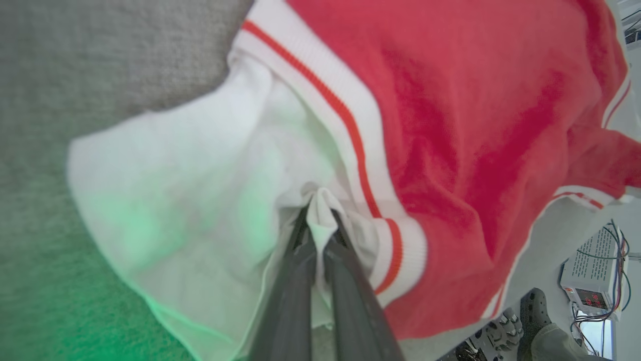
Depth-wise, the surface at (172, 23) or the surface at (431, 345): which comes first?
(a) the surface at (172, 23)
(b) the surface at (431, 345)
a
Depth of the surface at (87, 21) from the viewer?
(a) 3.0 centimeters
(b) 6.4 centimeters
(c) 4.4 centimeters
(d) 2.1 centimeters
b
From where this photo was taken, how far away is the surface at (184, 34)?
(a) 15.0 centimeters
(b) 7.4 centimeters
b
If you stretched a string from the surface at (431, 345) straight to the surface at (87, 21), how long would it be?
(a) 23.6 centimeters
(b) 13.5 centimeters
a
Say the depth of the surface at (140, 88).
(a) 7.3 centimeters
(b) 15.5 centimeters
a
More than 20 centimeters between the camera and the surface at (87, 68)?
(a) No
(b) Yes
a
